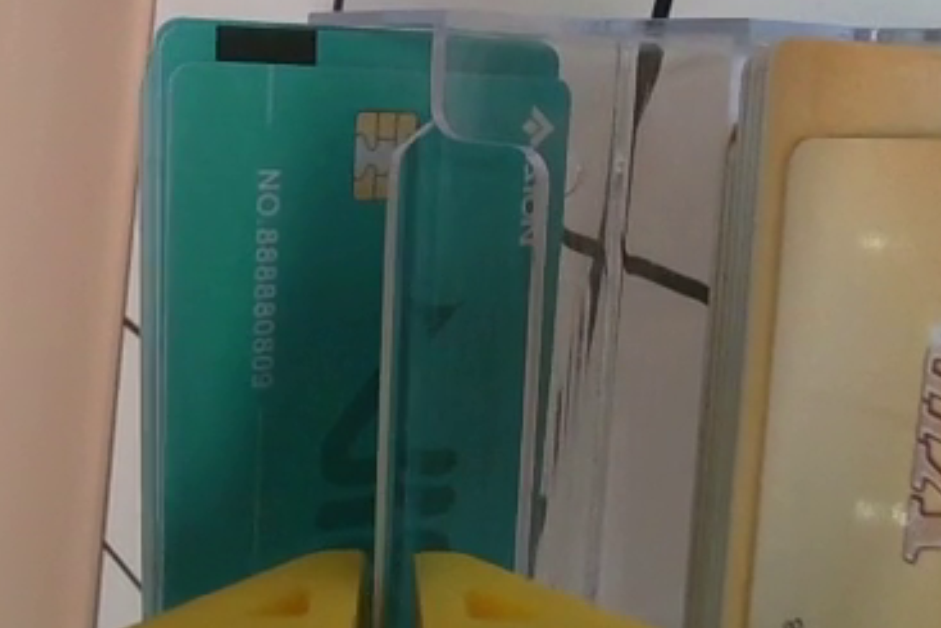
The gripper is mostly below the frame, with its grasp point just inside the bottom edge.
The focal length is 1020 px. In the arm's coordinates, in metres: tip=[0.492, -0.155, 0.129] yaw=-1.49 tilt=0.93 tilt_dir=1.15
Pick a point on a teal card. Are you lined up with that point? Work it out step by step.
Teal card: at (267, 355)
Going straight down, the gripper lands at: (921, 403)
Gap right in the image ~ -0.032 m
Gap up in the image ~ 0.018 m
Image right, in the arm's axes = (cos(yaw), sin(yaw)) = (cos(-1.49), sin(-1.49)) = (0.081, -0.997)
Image up, in the arm's axes = (-sin(yaw), cos(yaw)) = (0.997, 0.081)
Move = gap right * image right + gap up * image up = -0.032 * (0.081, -0.997) + 0.018 * (0.997, 0.081) = (0.015, 0.033) m
Target = tip + move = (0.492, -0.155) + (0.015, 0.033) = (0.507, -0.122) m
Length of the move = sqrt(0.015**2 + 0.033**2) = 0.036 m
Lined up (within 0.02 m)? 0.036 >= 0.02, so no
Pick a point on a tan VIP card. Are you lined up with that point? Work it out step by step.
Tan VIP card: at (919, 431)
Going straight down, the gripper lands at: (921, 403)
Gap right in the image ~ 0.021 m
Gap up in the image ~ 0.009 m (measured parallel to the ground, though from here the point appears below the landing spot)
Image right, in the arm's axes = (cos(yaw), sin(yaw)) = (cos(-1.49), sin(-1.49)) = (0.081, -0.997)
Image up, in the arm's axes = (-sin(yaw), cos(yaw)) = (0.997, 0.081)
Move = gap right * image right + gap up * image up = 0.021 * (0.081, -0.997) + 0.009 * (0.997, 0.081) = (0.011, -0.020) m
Target = tip + move = (0.492, -0.155) + (0.011, -0.020) = (0.503, -0.175) m
Length of the move = sqrt(0.011**2 + (-0.020)**2) = 0.023 m
Lined up (within 0.02 m)? 0.023 >= 0.02, so no
